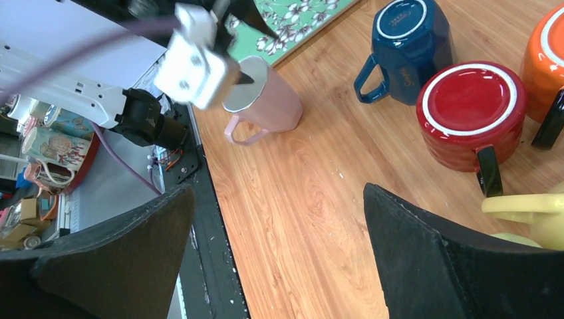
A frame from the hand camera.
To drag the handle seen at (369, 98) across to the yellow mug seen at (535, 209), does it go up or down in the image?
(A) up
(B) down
B
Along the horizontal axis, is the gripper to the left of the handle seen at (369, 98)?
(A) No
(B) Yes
B
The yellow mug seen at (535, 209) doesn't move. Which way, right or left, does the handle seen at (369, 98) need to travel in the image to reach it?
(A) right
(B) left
A
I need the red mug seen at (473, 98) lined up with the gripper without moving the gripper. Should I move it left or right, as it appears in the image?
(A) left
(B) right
A
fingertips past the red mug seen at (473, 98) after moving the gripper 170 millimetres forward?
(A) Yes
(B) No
A
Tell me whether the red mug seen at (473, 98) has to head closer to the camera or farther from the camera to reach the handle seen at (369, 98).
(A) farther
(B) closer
A
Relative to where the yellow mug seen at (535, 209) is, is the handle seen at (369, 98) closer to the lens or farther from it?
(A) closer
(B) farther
B
